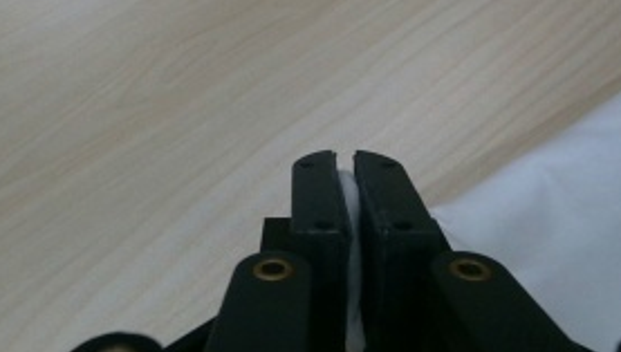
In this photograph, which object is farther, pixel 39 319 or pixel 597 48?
pixel 597 48

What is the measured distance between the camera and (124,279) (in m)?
0.222

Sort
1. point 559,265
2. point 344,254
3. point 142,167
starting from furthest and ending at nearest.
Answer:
1. point 142,167
2. point 559,265
3. point 344,254

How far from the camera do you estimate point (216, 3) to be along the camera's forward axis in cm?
26.8

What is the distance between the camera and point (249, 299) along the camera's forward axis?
65 millimetres

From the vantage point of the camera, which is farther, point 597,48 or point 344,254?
point 597,48

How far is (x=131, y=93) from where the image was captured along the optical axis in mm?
251

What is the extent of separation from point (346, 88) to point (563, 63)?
0.385ft

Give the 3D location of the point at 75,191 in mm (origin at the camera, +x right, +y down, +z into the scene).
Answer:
(-114, 8, 234)

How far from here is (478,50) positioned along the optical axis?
10.20 inches

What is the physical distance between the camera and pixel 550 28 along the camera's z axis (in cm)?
26.4

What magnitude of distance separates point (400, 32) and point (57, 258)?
0.678ft

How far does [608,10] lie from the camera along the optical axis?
10.55 inches

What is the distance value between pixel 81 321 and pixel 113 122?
97 millimetres

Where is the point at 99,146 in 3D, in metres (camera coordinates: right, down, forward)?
(-0.106, -0.015, 0.242)

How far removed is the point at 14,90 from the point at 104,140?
5.9 centimetres

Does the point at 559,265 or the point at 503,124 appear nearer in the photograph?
the point at 559,265

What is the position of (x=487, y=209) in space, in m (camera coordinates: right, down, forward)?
(0.078, 0.015, 0.215)

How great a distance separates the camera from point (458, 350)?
6.1 centimetres

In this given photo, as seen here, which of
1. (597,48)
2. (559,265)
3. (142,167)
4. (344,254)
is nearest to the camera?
(344,254)

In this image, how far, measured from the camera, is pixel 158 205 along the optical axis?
23.3 centimetres

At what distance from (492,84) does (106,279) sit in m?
0.213

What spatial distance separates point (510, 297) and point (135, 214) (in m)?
0.199
